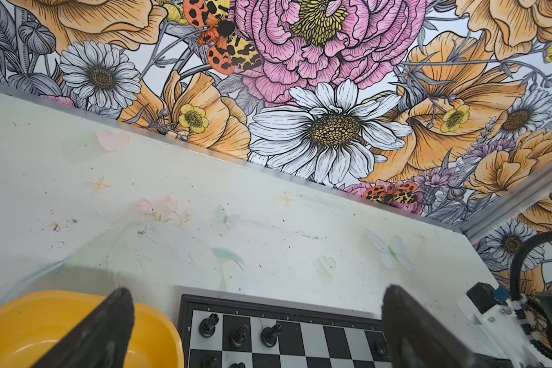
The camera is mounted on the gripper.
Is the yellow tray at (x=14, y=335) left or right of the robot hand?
left
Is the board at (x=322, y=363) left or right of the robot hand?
right
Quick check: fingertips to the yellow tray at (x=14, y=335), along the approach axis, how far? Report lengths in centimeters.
8.4
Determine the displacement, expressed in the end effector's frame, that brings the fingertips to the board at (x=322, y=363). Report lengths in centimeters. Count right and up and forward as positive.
8.0, -28.6, 12.9
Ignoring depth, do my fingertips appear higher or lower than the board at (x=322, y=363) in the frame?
higher
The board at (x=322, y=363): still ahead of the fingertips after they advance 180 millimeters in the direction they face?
nope
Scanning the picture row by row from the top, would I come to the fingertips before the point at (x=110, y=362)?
yep
